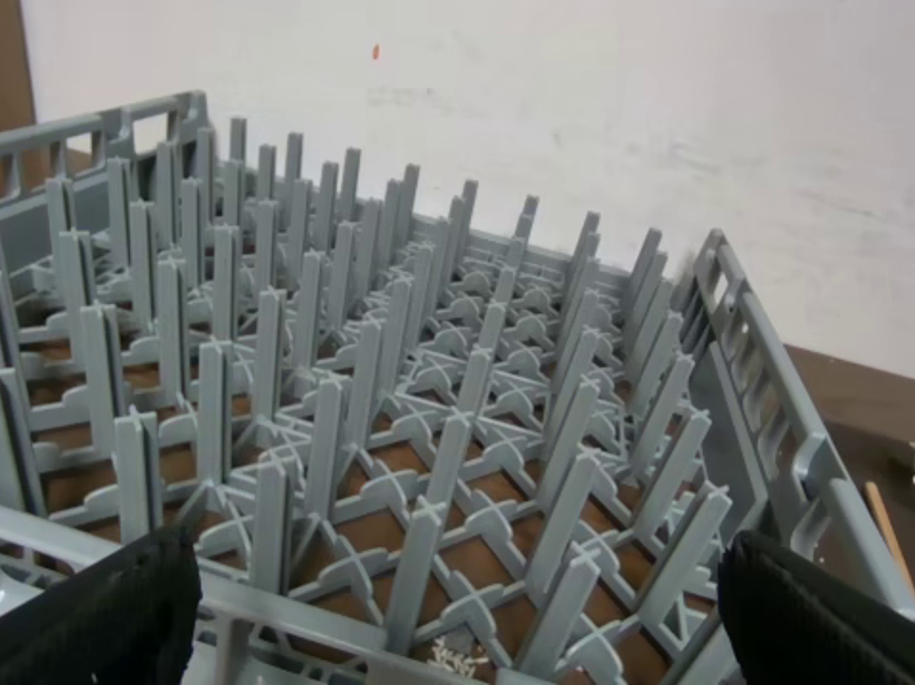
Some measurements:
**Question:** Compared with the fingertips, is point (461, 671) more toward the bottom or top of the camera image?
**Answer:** Bottom

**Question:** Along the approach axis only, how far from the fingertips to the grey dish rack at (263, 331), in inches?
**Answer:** 8 in

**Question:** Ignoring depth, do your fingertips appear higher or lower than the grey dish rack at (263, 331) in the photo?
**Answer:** Lower

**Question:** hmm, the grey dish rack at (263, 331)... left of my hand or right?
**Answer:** Left

